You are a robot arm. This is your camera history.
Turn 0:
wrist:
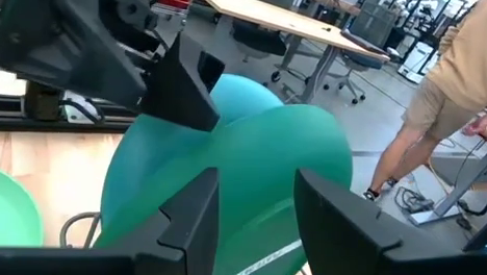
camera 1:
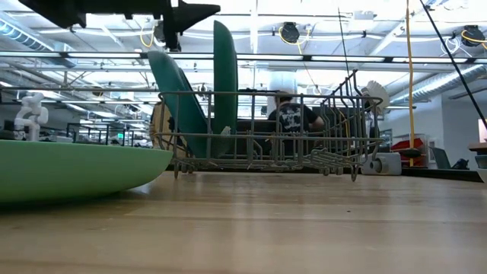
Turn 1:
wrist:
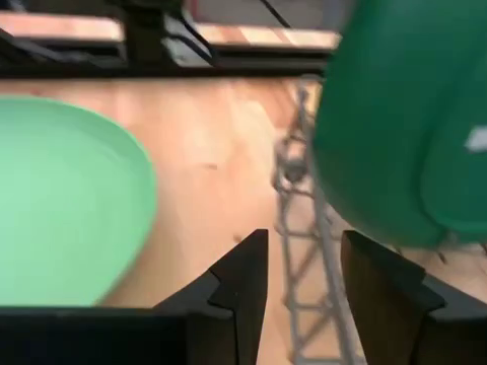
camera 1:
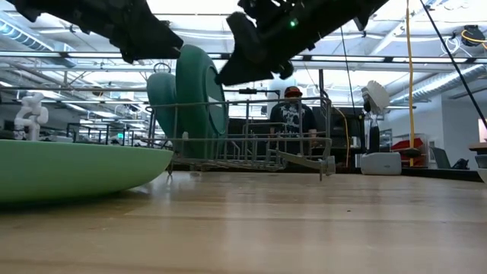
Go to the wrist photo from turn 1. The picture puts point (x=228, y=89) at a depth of forty-six centimetres.
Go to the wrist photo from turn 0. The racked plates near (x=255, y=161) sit eighteen centimetres from the camera.
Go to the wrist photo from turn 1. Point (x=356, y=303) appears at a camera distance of nine centimetres.
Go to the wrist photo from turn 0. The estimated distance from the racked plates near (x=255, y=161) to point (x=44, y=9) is twelve centimetres.
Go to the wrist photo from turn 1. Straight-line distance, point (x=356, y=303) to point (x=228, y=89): forty-one centimetres.
